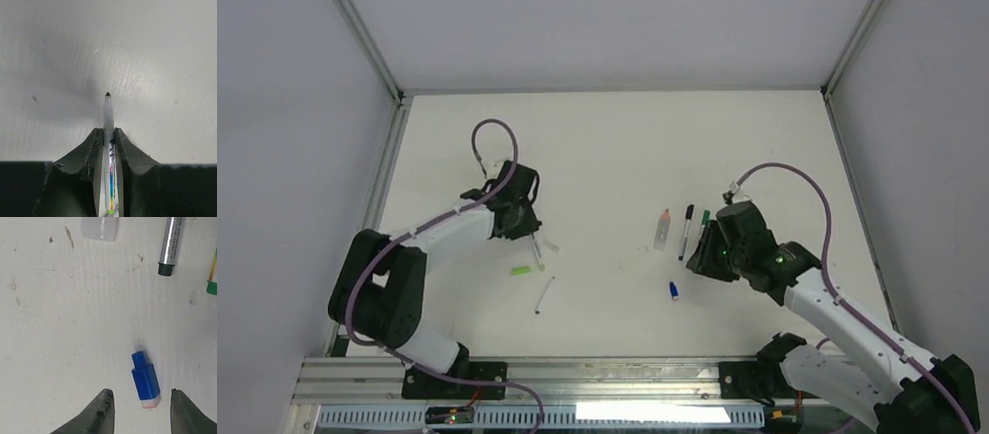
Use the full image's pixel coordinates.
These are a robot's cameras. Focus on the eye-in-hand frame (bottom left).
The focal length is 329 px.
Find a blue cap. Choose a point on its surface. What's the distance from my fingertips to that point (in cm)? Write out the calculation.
Where the fingertips would meet: at (142, 396), depth ≈ 14.9 cm
Blue cap: at (145, 376), depth ≈ 22.5 cm
Forward = object depth - fingertip depth = 22.5 - 14.9 = 7.6 cm
Right of the fingertips ≈ 0.1 cm
Down from the fingertips ≈ -0.4 cm
Distance = √(forward² + right² + down²) = √(7.6² + 0.1² + (-0.4)²) = 7.6 cm
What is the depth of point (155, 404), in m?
0.238
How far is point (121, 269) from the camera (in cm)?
22.0
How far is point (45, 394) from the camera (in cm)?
28.3
